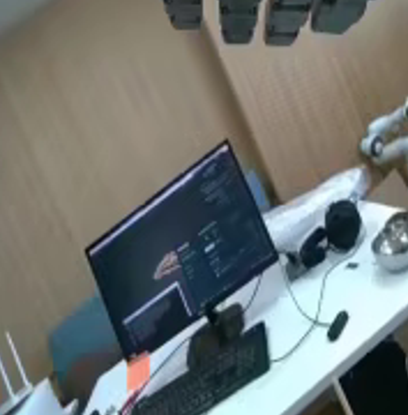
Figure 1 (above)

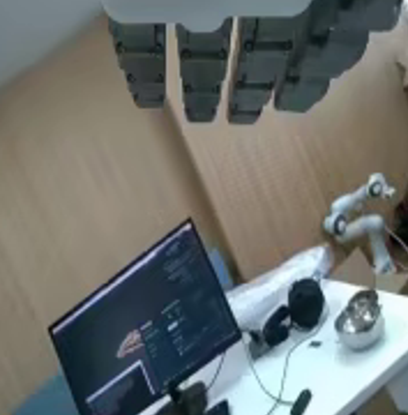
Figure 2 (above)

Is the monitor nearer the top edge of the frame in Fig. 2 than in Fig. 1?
no
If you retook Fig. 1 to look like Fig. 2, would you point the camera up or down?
up
